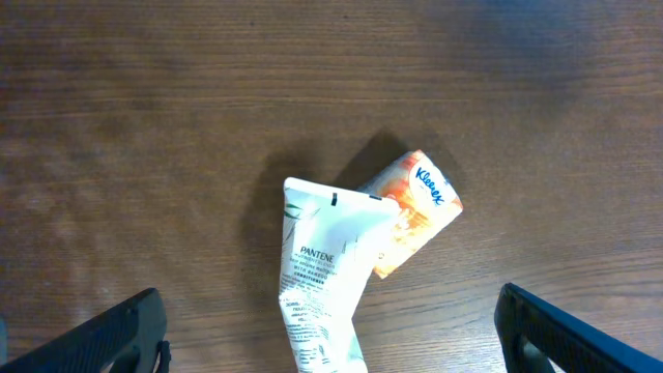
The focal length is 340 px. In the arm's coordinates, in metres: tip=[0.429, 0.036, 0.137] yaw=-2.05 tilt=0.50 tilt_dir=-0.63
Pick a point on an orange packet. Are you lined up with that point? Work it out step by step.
Orange packet: at (412, 182)
Spot straight below the gripper: (316, 251)
Error right in the image: about 0.062 m
Error up in the image: about 0.042 m
Image right, in the arm's axes = (cos(yaw), sin(yaw)) = (cos(-2.05), sin(-2.05)) = (-0.461, -0.887)
Image up, in the arm's axes = (-sin(yaw), cos(yaw)) = (0.887, -0.461)
Move = error right * image right + error up * image up = 0.062 * (-0.461, -0.887) + 0.042 * (0.887, -0.461) = (0.009, -0.074) m
Target = tip + move = (0.429, 0.036) + (0.009, -0.074) = (0.438, -0.038) m
Length of the move = sqrt(0.009^2 + (-0.074)^2) = 0.075 m
Lined up (within 0.02 m)? 0.075 >= 0.02, so no
